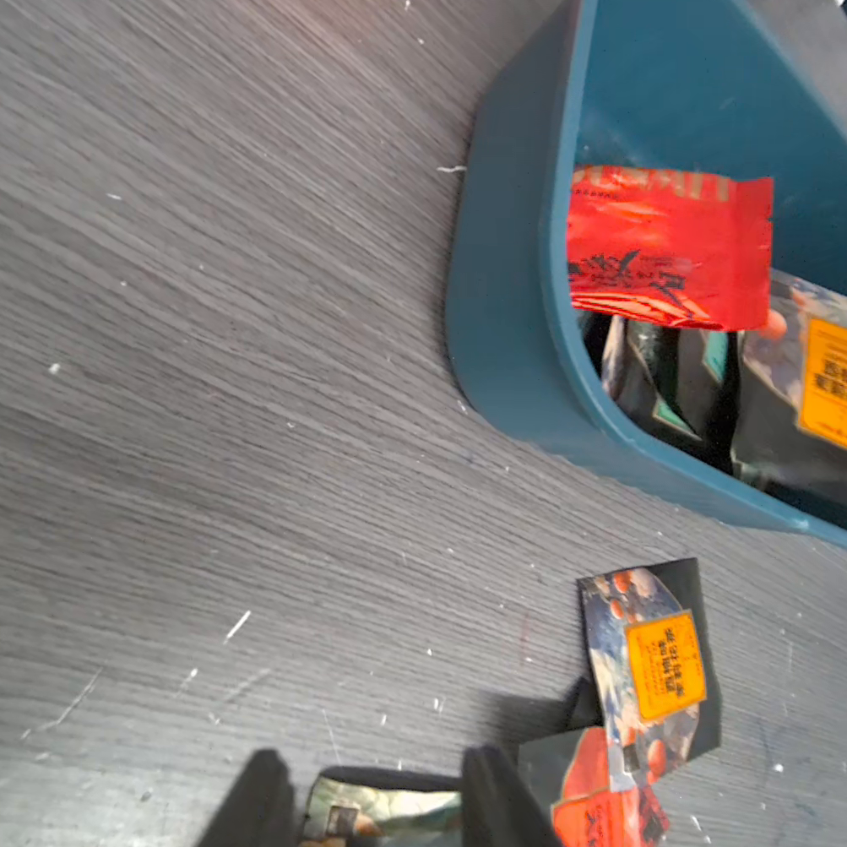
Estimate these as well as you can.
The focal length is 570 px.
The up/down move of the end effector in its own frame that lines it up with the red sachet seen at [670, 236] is 6.6cm up.
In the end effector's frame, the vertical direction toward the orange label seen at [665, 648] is down.
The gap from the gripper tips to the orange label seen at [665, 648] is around 20.6cm.
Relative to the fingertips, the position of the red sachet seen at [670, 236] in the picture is higher.
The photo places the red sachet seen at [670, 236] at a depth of 19.8cm.
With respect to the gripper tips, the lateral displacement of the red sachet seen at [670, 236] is 10.8cm right.
